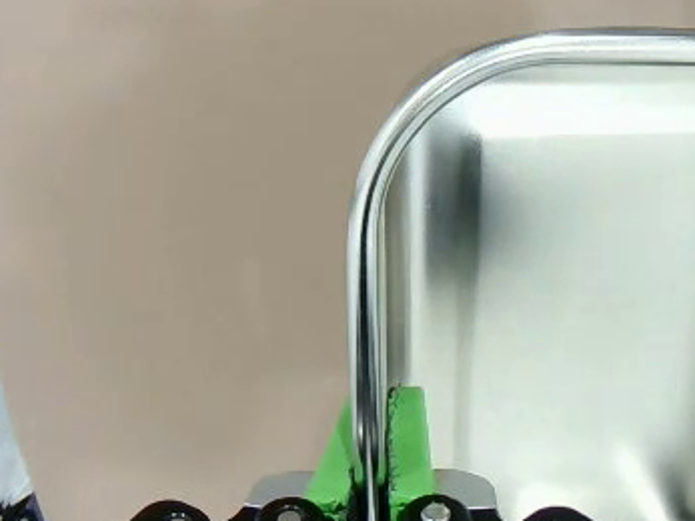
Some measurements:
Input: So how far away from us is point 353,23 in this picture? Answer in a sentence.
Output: The depth is 328mm.
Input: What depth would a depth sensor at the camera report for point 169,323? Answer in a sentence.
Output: That's 386mm.
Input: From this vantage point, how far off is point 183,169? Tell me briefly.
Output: 356mm.
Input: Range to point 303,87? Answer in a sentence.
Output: I'd estimate 340mm.
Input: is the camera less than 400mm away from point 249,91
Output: yes
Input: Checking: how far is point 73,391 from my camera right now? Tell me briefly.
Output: Estimated at 406mm.
